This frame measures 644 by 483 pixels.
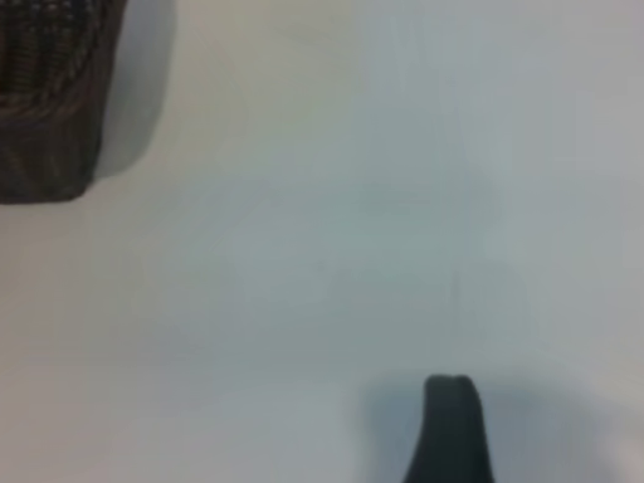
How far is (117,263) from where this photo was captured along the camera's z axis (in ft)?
1.25

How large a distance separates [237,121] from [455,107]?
15.3 centimetres

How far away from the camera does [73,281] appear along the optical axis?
0.37 meters

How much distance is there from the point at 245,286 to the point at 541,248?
0.18 m

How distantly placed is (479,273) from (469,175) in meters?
0.07

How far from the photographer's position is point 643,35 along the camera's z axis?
0.49 meters

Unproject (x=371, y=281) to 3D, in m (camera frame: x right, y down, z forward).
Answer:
(0.029, 0.023, 0.375)

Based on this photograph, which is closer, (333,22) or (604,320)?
(604,320)

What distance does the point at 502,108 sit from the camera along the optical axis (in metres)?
0.45

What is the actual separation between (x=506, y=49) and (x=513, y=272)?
198 millimetres

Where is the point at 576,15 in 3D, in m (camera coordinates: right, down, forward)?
(0.205, -0.182, 0.508)

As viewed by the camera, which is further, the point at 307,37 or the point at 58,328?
the point at 307,37

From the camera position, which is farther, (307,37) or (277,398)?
(307,37)

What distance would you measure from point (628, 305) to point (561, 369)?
0.06 metres

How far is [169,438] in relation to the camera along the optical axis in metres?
0.33

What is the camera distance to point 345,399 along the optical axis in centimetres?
33.7

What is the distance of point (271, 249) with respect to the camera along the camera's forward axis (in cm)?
38.5

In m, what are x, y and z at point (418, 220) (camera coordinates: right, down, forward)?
(0.060, -0.013, 0.397)

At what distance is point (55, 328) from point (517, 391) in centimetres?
24.9

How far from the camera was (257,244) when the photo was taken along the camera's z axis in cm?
38.7

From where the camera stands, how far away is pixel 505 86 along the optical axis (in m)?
0.46
